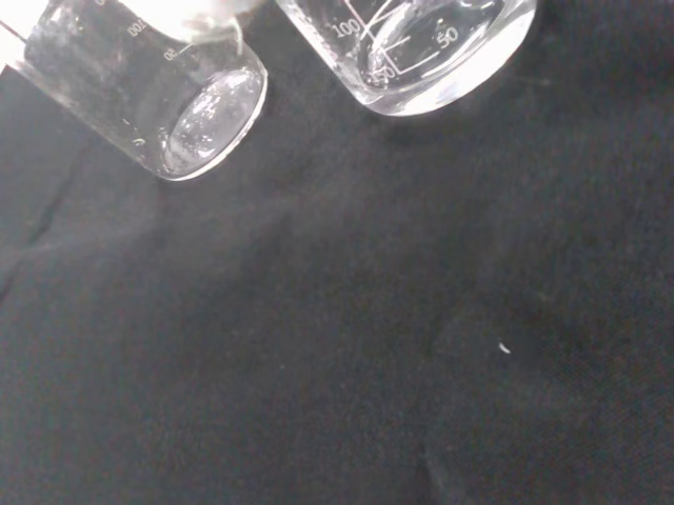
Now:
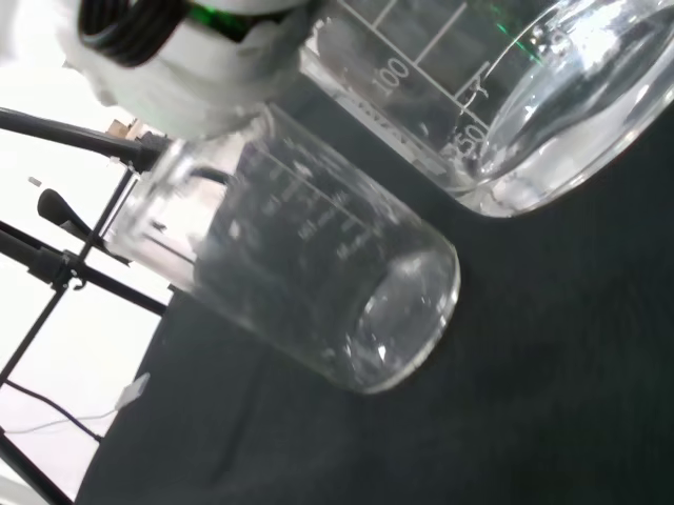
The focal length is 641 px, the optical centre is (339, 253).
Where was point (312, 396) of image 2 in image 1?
[128, 178]
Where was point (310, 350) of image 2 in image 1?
[125, 136]
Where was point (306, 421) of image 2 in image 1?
[120, 199]
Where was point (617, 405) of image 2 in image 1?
[342, 207]
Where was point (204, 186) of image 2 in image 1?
out of view
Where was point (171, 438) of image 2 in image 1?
out of view
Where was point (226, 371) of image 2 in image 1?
[51, 147]
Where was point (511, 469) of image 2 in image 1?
[265, 245]
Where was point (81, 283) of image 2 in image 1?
out of view
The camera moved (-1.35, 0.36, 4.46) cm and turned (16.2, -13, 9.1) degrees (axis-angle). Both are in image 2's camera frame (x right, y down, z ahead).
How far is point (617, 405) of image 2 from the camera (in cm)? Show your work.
Same point in image 1: (342, 207)
Lens distortion: small
Corrected for the turn = (342, 207) rotated by (-16.2, 13, -9.1) degrees = (499, 380)
Parallax in x = 499 - 617 = -118 px
Pixels from centre = 499 - 339 = 160 px
Depth = (focal length · move right - pixels from centre · move ahead) / parallax = (641 · (-1.35) - 160 · 4.46) / (-118) = (-865.35 - 713.6) / (-118) = -1578.95 / (-118) = 13.4 cm
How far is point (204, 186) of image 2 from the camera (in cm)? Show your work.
Same point in image 1: out of view, so can't triangulate
Depth by eye ≈ 17.4 cm
